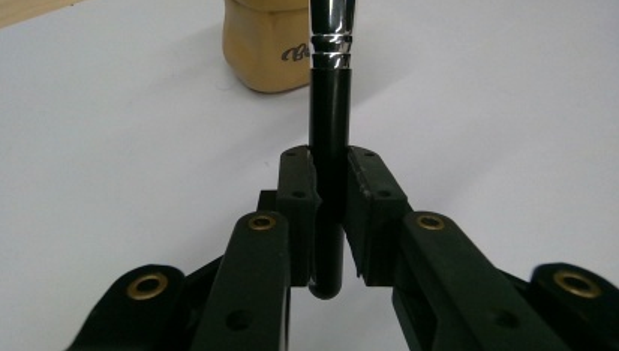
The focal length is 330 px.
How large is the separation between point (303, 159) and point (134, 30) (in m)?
0.235

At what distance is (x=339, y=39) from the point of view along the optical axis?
8.1 centimetres

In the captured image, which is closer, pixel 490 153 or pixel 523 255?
pixel 523 255

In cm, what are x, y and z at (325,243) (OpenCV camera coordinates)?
(0.5, 2.1, 9.8)

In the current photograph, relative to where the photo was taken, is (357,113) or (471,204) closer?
(471,204)

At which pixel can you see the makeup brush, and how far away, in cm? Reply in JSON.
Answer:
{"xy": [330, 129], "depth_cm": 8.8}

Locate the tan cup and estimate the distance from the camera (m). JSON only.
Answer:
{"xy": [269, 45], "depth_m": 0.183}

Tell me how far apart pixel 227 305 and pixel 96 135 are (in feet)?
0.638

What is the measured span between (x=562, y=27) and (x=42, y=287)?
371mm

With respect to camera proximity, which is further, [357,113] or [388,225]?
[357,113]

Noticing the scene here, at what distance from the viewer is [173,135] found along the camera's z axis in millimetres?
197

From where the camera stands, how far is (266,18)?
0.170 metres

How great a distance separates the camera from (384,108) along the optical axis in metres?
0.204

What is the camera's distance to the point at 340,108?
87 mm

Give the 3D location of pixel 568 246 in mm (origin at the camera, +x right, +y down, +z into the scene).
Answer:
(128, 35, 161)

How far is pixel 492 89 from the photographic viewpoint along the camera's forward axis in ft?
0.705

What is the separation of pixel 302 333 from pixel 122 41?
0.243m

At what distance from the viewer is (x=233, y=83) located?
0.723ft

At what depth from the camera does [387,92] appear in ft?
0.695
